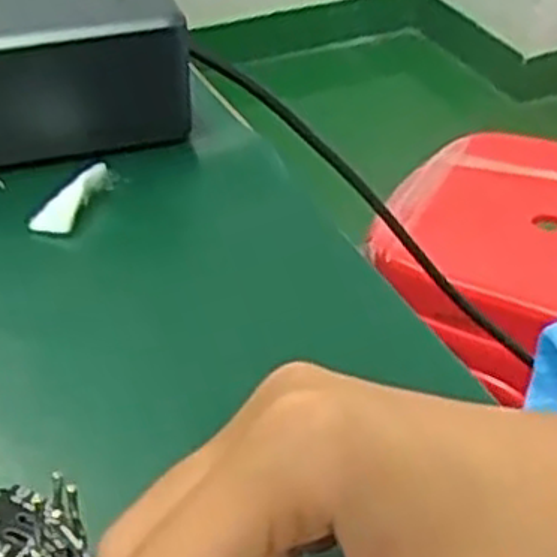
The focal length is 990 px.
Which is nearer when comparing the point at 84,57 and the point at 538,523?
the point at 538,523

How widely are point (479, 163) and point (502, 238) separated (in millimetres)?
118

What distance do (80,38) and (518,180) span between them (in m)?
0.643

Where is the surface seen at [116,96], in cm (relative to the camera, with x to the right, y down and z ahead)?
(-6.1, -6.8, 37.6)

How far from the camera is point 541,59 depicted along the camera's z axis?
82.22 inches

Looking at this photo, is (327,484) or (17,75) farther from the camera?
(17,75)

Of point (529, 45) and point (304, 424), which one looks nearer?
point (304, 424)

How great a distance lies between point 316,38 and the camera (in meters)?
2.420

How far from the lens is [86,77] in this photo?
369 mm

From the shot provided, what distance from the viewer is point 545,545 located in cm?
16.4

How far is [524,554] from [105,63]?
0.854 ft

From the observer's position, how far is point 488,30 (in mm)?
2447

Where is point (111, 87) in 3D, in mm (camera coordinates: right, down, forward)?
(-63, -71, 374)

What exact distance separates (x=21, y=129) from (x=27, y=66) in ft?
0.085

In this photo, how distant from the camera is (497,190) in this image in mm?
917

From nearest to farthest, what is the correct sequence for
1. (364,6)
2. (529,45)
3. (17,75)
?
(17,75), (529,45), (364,6)

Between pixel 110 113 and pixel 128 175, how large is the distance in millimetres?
31

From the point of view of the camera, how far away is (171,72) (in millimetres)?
374

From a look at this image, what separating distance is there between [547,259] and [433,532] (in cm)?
70.4

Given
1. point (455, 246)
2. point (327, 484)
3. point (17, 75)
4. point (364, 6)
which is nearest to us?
point (327, 484)

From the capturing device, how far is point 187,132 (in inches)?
15.52

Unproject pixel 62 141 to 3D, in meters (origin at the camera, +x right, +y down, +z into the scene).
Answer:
(-0.083, -0.052, 0.380)

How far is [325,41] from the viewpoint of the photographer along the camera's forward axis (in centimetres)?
242.5
